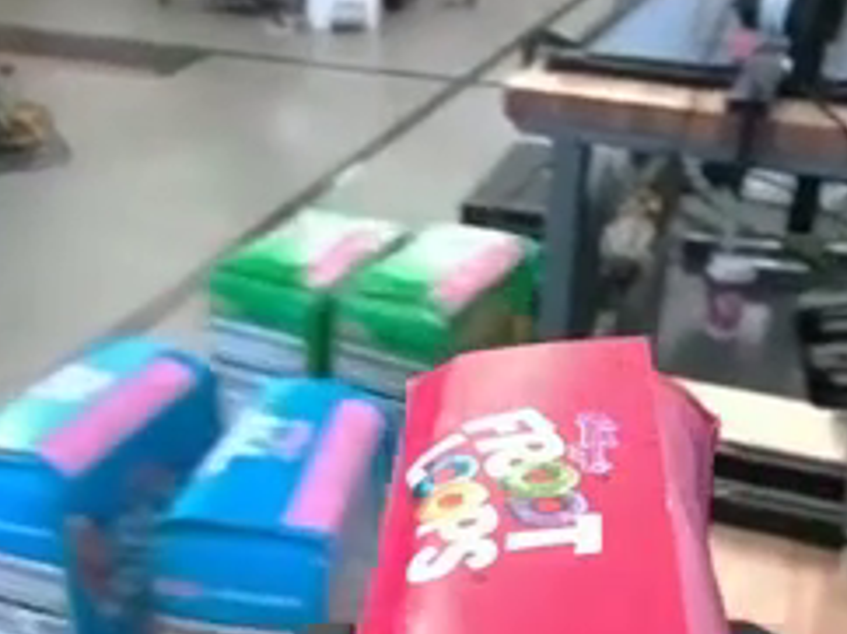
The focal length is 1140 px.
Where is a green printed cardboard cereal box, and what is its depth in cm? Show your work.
Pixel: (281, 274)
Endpoints: (219, 270), (330, 329)
Size in the image = √((330 - 219)² + (329 - 270)²) = 126 px
Real size ≈ 4.2 cm
Depth = focal length · real size / size in the image = 1140 · 4.2 / 126 = 38.0 cm
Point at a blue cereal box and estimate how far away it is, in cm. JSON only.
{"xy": [57, 474], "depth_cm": 26.3}
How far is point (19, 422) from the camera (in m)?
0.273
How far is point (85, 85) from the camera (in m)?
4.729
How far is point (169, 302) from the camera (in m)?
3.002
